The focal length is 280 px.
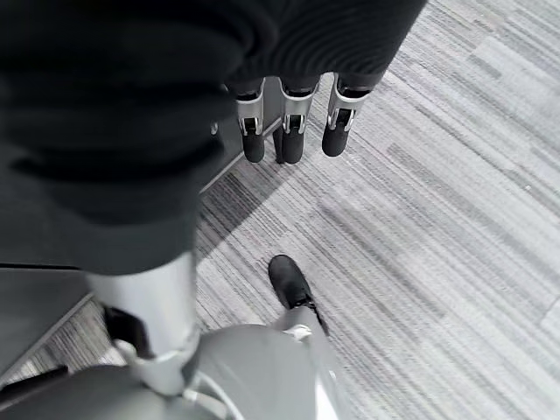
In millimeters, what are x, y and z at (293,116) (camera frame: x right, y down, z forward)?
(17, -64, 166)

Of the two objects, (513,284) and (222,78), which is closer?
(222,78)

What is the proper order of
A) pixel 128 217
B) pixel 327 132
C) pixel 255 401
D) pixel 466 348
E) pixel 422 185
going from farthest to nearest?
pixel 422 185 > pixel 466 348 > pixel 327 132 > pixel 255 401 > pixel 128 217

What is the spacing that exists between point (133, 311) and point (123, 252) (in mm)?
20

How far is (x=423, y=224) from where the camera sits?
55.8 cm

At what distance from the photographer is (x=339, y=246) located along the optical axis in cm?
56.2

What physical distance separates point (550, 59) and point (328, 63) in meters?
0.900

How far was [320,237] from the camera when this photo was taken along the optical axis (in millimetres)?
570

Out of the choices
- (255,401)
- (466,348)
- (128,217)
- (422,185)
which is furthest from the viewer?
(422,185)

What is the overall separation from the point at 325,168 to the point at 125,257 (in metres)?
0.577

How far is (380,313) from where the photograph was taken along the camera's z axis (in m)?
0.526

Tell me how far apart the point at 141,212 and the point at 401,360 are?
0.581 metres

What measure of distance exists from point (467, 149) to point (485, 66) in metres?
0.219

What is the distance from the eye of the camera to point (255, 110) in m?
0.150

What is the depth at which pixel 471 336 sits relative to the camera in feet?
1.655

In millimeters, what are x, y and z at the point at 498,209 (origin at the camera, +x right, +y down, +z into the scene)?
(467, -27, 553)

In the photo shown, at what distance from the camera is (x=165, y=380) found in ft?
0.313

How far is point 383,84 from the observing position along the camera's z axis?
25.21 inches

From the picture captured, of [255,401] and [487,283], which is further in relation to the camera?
[487,283]

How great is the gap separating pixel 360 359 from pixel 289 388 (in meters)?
0.423

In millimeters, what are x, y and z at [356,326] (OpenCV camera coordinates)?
(172, 198, 524)

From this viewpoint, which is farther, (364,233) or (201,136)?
(364,233)

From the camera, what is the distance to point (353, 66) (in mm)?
89
